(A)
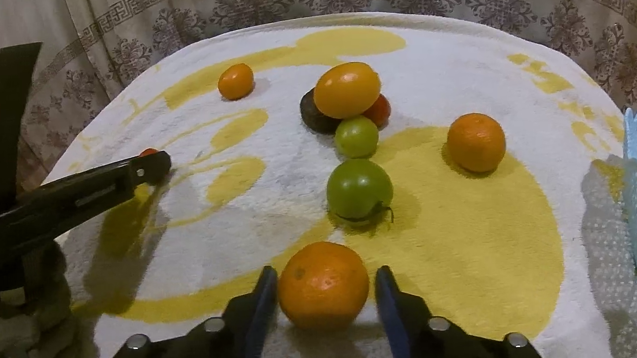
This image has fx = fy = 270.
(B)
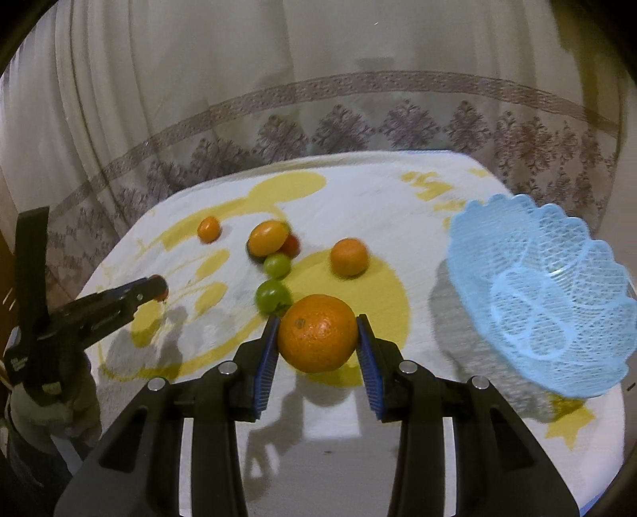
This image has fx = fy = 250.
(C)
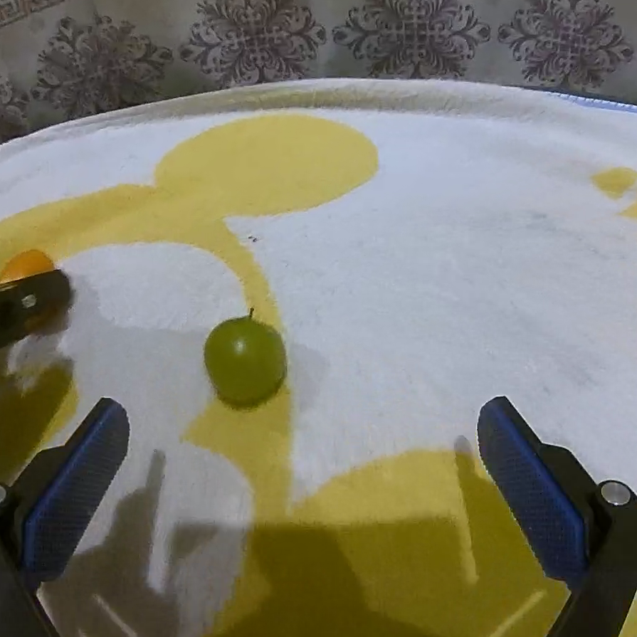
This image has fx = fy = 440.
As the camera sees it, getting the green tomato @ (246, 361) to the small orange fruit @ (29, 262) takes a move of 12.0 cm left, 3.7 cm up and 4.6 cm forward.
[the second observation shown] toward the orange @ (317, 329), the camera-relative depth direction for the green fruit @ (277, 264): closer
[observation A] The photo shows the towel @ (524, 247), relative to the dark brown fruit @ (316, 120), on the right.
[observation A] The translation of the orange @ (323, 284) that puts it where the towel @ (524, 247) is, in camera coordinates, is 11.1 cm right, 0.6 cm up and 1.9 cm forward.
